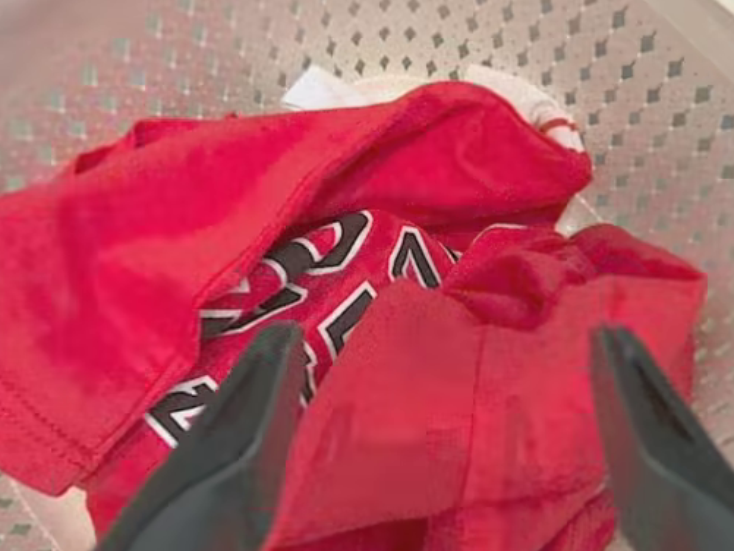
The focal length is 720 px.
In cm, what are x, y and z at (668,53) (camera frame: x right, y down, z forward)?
(9.7, -7.1, 22.5)

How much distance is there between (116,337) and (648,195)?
193mm

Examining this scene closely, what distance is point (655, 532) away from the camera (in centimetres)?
8.1

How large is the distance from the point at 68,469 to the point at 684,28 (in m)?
0.224

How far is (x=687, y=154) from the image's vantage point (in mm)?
243

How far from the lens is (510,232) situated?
27.5cm

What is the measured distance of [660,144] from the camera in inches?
9.81

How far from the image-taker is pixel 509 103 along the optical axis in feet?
0.859

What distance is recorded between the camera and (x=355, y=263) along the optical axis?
252 mm

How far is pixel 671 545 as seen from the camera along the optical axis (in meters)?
0.077

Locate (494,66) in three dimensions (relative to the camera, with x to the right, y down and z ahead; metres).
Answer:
(0.046, -0.075, 0.256)

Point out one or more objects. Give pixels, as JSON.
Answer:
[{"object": "clothing", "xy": [75, 287]}]

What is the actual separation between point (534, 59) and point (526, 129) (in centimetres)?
2.5

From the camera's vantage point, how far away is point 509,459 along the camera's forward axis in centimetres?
20.9

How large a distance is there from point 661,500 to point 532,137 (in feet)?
0.665
